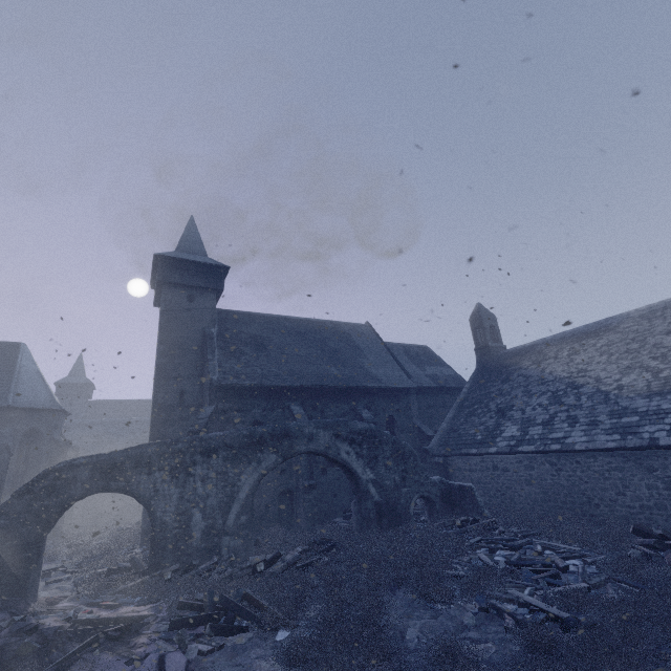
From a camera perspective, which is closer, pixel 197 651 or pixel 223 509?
pixel 197 651

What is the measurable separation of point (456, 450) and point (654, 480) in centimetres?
840

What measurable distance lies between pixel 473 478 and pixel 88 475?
16.8m

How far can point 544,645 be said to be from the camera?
5625 millimetres

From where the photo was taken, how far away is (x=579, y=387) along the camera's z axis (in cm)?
1573

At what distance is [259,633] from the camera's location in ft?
23.0

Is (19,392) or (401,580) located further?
(19,392)

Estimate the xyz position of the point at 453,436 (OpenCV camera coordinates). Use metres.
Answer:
(6.95, 5.96, 19.77)

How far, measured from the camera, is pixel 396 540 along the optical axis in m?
12.0

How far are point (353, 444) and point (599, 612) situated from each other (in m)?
9.20

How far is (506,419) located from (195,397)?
16782mm

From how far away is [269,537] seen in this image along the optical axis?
15.3 meters

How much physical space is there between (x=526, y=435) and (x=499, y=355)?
8719 mm

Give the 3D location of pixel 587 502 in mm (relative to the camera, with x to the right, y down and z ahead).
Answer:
(9735, 6456, 12953)

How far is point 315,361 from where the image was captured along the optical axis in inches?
843

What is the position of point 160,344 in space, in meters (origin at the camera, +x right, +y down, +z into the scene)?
(-9.72, 0.50, 18.69)

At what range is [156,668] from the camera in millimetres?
5902

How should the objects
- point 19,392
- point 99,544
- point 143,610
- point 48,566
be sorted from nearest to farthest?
1. point 143,610
2. point 48,566
3. point 99,544
4. point 19,392

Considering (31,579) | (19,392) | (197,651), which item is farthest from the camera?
(19,392)

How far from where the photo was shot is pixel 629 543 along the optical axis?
32.1 feet

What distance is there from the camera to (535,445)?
48.8 feet

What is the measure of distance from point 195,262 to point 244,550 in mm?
16095

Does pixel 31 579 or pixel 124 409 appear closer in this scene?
pixel 31 579
